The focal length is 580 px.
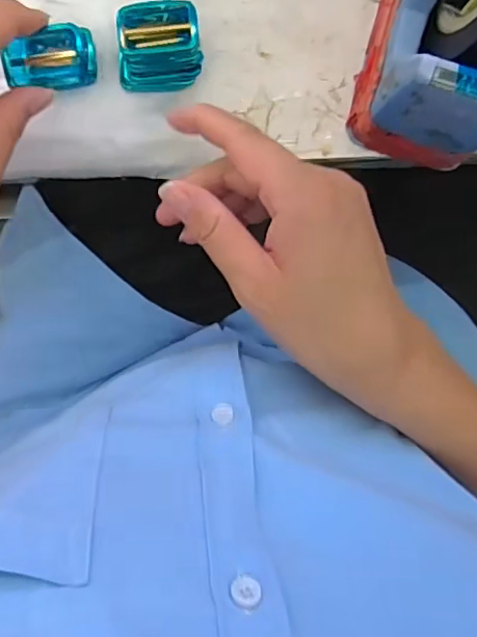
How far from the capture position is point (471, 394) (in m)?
0.322

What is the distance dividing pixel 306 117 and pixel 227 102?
0.164ft

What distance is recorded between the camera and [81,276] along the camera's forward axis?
397mm

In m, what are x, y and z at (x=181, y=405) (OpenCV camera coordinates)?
(-0.029, 0.043, 0.289)

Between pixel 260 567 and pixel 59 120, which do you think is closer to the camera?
pixel 260 567

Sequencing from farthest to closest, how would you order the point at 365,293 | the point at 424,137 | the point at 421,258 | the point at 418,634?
the point at 421,258 → the point at 424,137 → the point at 365,293 → the point at 418,634

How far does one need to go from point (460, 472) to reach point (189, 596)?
0.173m

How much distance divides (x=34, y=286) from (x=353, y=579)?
288mm

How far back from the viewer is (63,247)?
40.1 centimetres

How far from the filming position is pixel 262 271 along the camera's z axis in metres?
0.273

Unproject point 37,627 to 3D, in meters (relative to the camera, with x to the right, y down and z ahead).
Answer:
(-0.064, 0.097, 0.186)

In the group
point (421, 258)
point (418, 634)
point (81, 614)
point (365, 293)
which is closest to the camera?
point (81, 614)

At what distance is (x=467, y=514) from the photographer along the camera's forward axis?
282mm

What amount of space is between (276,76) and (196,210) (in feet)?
0.421

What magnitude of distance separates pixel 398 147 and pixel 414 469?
181 millimetres

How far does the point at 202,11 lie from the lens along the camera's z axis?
34.1 cm

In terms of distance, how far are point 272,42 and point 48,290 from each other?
0.740 feet

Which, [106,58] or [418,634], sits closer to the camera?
[418,634]

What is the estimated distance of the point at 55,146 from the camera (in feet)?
1.074

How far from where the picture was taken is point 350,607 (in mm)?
222

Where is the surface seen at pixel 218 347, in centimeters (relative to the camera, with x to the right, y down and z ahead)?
(-1.2, 1.5, 32.3)

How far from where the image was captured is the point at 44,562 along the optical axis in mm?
199

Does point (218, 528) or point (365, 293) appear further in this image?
point (365, 293)
